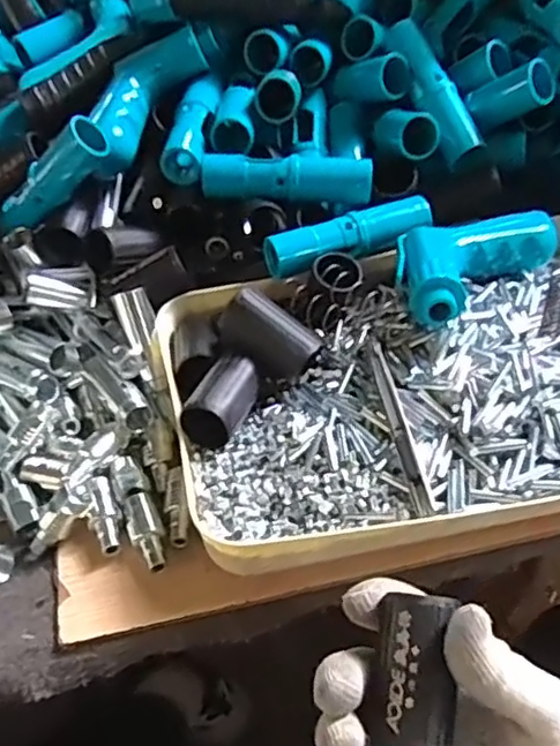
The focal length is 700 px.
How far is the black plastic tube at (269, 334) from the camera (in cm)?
45.3
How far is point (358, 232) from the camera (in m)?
0.480
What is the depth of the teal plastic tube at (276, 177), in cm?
50.1
